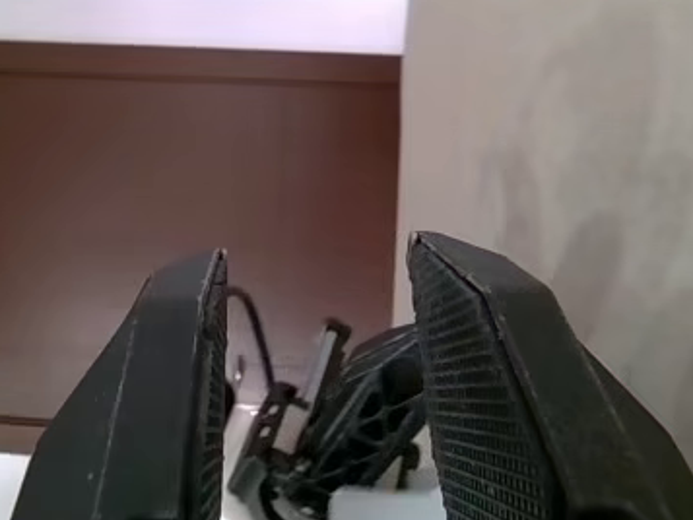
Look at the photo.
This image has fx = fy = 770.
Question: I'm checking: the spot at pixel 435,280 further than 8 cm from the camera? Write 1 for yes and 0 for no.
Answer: 1

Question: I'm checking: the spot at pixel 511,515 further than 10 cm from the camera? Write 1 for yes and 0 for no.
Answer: 0

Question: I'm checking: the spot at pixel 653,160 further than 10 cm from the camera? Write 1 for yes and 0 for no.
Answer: 1

